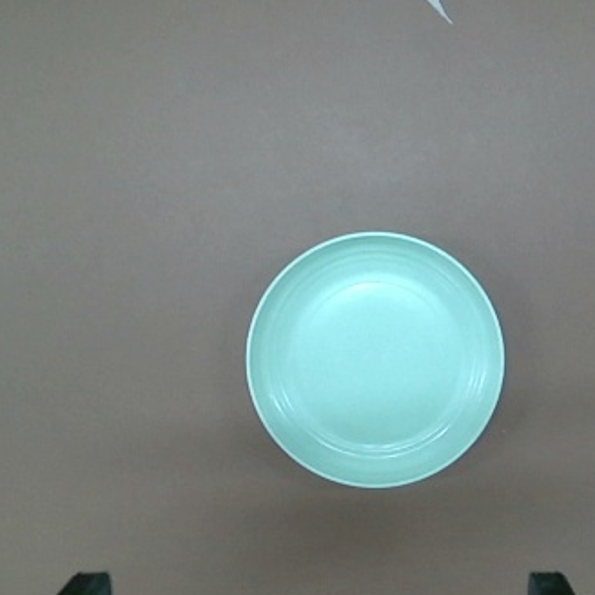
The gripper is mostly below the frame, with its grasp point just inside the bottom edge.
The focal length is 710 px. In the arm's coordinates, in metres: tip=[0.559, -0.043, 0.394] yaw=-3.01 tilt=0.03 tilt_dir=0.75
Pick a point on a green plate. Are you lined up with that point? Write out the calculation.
Green plate: at (376, 358)
Where the gripper would land: (367, 346)
Gap right in the picture ≈ 0.007 m
Gap up in the picture ≈ -0.009 m
Picture right, in the arm's axes = (cos(yaw), sin(yaw)) = (cos(-3.01), sin(-3.01)) = (-0.991, -0.131)
Picture up, in the arm's axes = (-sin(yaw), cos(yaw)) = (0.131, -0.991)
Move = gap right × picture right + gap up × picture up = 0.007 × (-0.991, -0.131) + (-0.009) × (0.131, -0.991) = (-0.008, 0.008) m
New position = tip + move = (0.559, -0.043) + (-0.008, 0.008) = (0.551, -0.035) m
Length of the move = √((-0.008)² + 0.008²) = 0.011 m
Lined up (within 0.02 m)? 0.011 < 0.02, so yes
